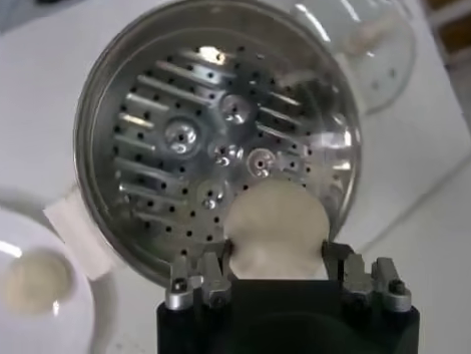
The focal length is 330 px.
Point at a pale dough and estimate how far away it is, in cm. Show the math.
Position in the image: (35, 281)
Edges: (4, 302), (66, 264)
Apparent span = sqrt((66 - 4)^2 + (302 - 264)^2) = 73 px
True span ≈ 9.0 cm
Distance from the camera = focal length * true span / apparent span = 330 * 9.0 / 73 = 40.7 cm
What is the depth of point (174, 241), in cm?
37.3
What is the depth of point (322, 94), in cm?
40.4
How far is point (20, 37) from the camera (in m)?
0.440
